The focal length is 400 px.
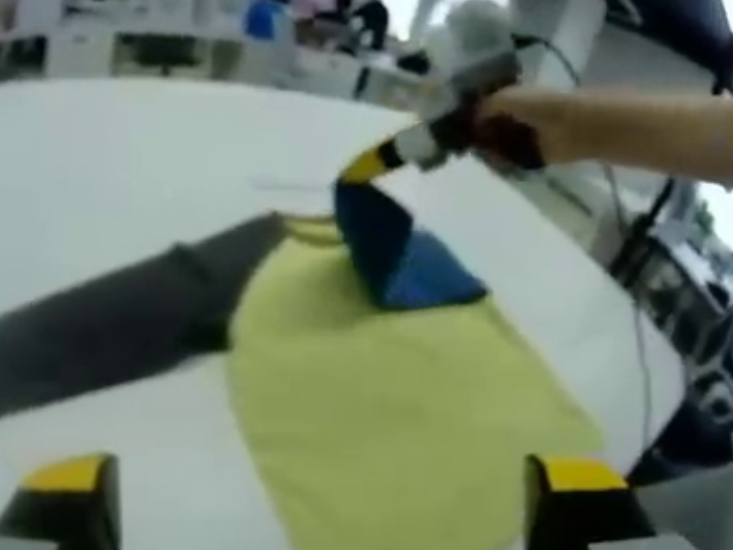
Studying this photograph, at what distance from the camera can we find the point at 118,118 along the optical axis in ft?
1.99

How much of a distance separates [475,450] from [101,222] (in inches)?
17.89

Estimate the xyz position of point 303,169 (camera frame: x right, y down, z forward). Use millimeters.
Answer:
(-104, -179, 654)

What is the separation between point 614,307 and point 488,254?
32.0 centimetres

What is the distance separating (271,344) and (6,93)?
0.92m

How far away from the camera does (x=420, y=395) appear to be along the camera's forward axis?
35.2 cm

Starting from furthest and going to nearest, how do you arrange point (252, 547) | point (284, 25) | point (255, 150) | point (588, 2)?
1. point (588, 2)
2. point (284, 25)
3. point (255, 150)
4. point (252, 547)

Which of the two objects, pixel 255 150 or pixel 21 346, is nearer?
pixel 21 346

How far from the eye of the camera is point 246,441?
0.26 meters

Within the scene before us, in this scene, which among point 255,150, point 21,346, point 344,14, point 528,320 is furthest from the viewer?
point 344,14

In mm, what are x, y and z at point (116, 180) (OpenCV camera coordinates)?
(-330, -131, 452)

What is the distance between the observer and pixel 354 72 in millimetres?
2447

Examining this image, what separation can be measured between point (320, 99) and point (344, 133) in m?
0.28

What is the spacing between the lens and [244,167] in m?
0.59

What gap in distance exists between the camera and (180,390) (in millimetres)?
271

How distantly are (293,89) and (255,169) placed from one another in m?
1.96

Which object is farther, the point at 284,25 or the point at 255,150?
the point at 284,25

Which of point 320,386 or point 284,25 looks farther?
point 284,25

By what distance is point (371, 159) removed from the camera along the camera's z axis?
0.34 meters

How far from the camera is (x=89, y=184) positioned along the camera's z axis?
425 mm

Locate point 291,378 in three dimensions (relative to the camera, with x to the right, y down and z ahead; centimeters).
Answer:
(-5.9, 8.4, 31.3)

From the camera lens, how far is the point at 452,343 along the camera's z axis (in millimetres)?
426

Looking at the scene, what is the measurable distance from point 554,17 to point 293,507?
487.5cm
